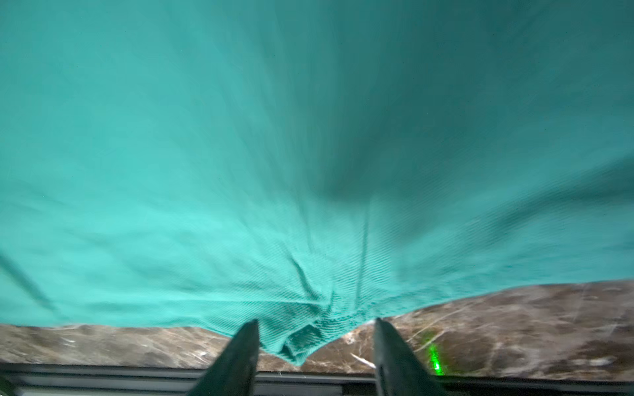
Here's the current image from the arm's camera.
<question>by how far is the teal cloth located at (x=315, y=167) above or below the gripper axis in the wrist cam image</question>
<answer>5.3 cm up</answer>
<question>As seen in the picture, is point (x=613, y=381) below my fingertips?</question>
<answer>yes</answer>
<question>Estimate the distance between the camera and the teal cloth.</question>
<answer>about 10.9 cm</answer>
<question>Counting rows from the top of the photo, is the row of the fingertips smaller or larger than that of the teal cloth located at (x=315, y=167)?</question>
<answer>larger</answer>
